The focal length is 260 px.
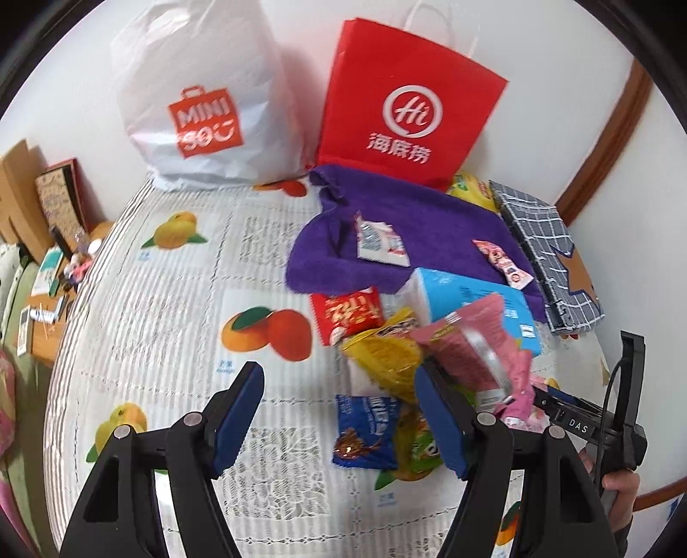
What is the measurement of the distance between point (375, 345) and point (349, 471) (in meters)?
0.10

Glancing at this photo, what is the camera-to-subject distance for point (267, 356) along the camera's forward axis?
0.22m

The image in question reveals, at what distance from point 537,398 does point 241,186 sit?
457 mm

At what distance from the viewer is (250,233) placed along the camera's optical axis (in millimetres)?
293

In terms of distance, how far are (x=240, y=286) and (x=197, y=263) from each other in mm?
60

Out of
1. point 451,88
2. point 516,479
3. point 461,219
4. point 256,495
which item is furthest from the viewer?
point 461,219

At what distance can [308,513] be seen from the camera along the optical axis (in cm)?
14.7

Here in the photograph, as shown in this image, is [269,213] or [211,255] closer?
[211,255]

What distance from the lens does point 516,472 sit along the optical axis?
185 millimetres

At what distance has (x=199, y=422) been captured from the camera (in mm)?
69

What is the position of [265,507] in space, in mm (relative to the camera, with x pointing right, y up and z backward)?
(-54, -154, -143)

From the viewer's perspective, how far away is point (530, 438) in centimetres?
6.2

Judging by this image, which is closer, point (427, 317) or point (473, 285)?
point (427, 317)

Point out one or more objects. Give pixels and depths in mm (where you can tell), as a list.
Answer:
- red packet [345,316]: 232 mm
- purple towel [412,232]: 361 mm
- cluttered low desk [42,292]
- red paper bag [408,107]: 285 mm
- larger pink bag [468,348]: 165 mm
- white Miniso bag [197,103]: 213 mm

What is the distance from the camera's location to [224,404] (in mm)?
80

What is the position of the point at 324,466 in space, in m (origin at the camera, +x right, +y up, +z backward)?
(-0.011, -0.129, -0.174)

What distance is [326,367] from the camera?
225 mm

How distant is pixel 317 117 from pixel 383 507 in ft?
1.74
